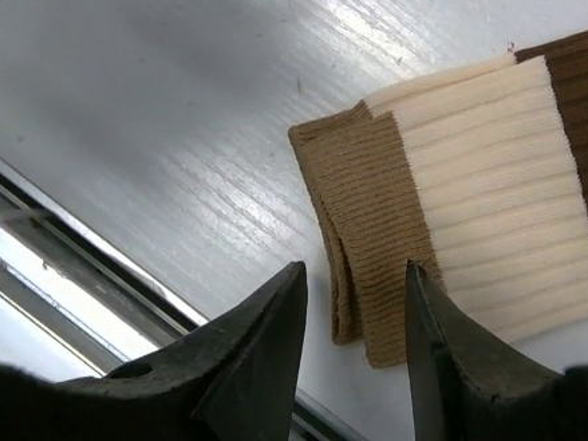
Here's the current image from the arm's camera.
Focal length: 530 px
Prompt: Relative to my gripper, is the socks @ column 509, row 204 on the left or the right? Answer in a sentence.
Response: With the gripper as reference, the socks @ column 509, row 204 sits to the right.

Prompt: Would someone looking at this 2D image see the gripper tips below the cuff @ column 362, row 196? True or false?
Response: True.

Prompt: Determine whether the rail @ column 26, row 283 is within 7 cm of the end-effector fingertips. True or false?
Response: false

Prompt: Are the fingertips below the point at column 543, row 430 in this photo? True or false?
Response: False.

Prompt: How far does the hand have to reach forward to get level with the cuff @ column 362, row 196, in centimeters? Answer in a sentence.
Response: Along the tool axis, the cuff @ column 362, row 196 sits beyond the tool tip by 2.3 cm.

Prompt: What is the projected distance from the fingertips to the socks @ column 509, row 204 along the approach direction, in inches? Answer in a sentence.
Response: Along where the gripper points, the separation between its tips and the socks @ column 509, row 204 is 0.9 in.

